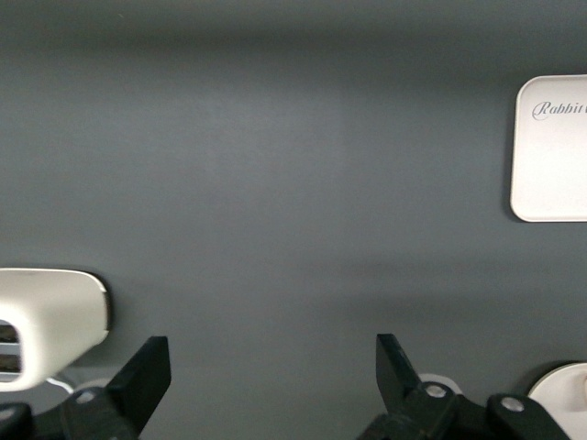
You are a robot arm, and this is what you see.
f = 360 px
the point at (x=204, y=48) depth estimate	22 inches
the point at (x=291, y=286) z-depth	24 inches
estimated depth of the point at (x=62, y=400)	26 inches
farther of the point at (x=181, y=426) and the point at (x=535, y=124)	The point at (x=181, y=426)
the point at (x=247, y=60) distance from viewpoint	22 inches
the point at (x=18, y=240) range from camera	24 inches
distance between the point at (x=181, y=426) and the point at (x=62, y=400)	9 inches
